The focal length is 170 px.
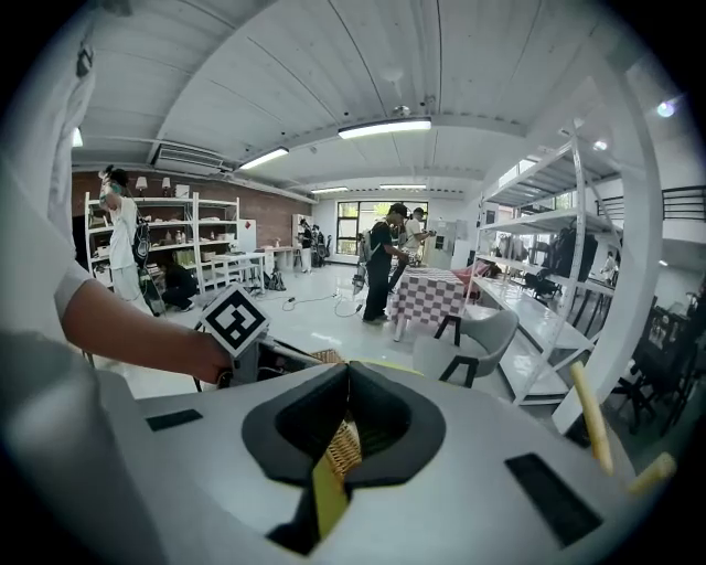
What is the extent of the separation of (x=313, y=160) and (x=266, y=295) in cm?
309.2

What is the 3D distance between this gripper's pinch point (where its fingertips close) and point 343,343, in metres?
1.778

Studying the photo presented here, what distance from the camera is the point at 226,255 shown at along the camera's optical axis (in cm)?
251.3

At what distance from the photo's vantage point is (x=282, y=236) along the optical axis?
5309 millimetres

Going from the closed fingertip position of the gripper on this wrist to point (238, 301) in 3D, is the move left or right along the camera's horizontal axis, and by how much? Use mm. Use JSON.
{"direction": "left", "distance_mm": 127}

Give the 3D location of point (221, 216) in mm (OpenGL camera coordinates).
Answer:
(-3150, 1491, -3272)

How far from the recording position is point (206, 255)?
105.07 inches

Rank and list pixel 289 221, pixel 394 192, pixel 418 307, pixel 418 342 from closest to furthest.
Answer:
pixel 418 342, pixel 418 307, pixel 394 192, pixel 289 221

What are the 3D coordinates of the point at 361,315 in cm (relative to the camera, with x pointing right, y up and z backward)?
(13.4, -54.0, -244.3)

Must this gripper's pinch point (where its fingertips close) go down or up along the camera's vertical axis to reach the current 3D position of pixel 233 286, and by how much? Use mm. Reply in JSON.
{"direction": "up", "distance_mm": 44}

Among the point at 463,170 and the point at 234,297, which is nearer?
the point at 234,297

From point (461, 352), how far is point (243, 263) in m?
3.634

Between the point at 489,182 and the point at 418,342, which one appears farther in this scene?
the point at 489,182

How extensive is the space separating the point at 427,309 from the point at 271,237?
16.292 ft

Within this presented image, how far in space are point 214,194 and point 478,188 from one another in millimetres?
6569

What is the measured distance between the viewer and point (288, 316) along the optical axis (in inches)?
89.74

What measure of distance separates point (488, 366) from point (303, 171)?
4.971 meters

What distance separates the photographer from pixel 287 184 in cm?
454.6

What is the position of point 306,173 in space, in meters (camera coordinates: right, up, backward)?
(-1.256, 2.864, -4.029)

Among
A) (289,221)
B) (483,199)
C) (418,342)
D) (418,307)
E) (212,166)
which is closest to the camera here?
(418,342)

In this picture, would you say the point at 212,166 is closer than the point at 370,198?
Yes

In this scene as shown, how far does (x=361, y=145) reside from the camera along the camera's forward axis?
261.6 cm

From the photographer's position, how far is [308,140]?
2256 mm

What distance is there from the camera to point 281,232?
17.194ft

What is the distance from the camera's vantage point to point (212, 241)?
2796 mm

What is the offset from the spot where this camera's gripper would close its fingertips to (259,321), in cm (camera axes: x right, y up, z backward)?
(-10.4, 0.2, -7.6)

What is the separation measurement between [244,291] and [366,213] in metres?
5.111
